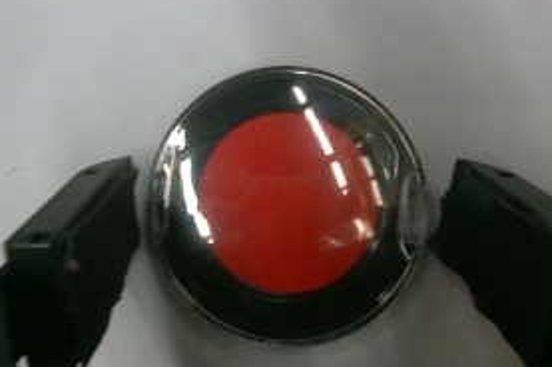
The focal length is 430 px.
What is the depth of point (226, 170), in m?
0.098
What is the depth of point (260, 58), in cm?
11.0
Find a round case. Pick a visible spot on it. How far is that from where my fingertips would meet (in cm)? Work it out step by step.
Where the fingertips would meet: at (280, 188), depth ≈ 11.2 cm
Round case: at (287, 210), depth ≈ 9.6 cm
Ahead = object depth - fingertip depth = 9.6 - 11.2 = -1.6 cm
Right of the fingertips ≈ 0.0 cm
Down from the fingertips ≈ 0.4 cm
Distance = √(ahead² + right² + down²) = √((-1.6)² + 0.0² + 0.4²) = 1.6 cm
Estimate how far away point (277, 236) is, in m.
0.096
